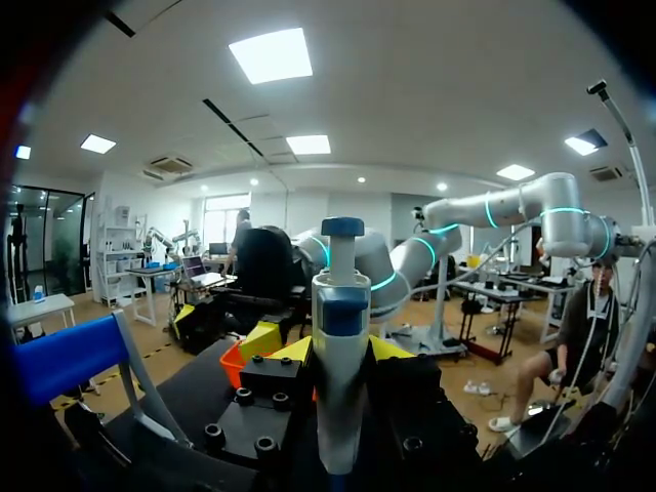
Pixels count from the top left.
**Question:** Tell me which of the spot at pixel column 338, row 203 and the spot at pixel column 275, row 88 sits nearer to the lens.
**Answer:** the spot at pixel column 275, row 88

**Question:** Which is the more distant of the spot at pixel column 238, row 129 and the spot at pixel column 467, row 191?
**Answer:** the spot at pixel column 467, row 191

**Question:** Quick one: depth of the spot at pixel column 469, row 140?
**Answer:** 2.34 m

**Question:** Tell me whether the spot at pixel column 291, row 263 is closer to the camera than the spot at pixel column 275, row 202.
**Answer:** yes

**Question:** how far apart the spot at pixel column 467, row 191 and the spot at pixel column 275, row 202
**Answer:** 4.86 m

